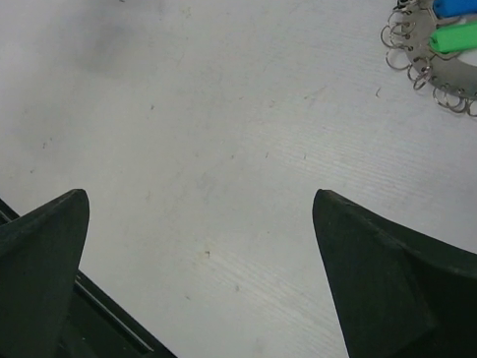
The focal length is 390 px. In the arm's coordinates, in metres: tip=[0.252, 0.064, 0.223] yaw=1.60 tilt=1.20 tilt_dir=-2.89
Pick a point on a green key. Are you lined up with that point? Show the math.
Green key: pixel (475, 34)
Where the gripper would land if lowered straight down: (332, 231)
Error right in the image: about 0.129 m
Error up in the image: about 0.151 m
Image right, in the arm's axes = (cos(yaw), sin(yaw)) = (cos(1.60), sin(1.60)) = (-0.029, 1.000)
Image up, in the arm's axes = (-sin(yaw), cos(yaw)) = (-1.000, -0.029)
Move = error right * image right + error up * image up = 0.129 * (-0.029, 1.000) + 0.151 * (-1.000, -0.029) = (-0.155, 0.125) m
New position = tip + move = (0.252, 0.064) + (-0.155, 0.125) = (0.097, 0.189) m
Length of the move = sqrt((-0.155)^2 + 0.125^2) = 0.199 m
Lined up (within 0.02 m)? 0.199 >= 0.02, so no
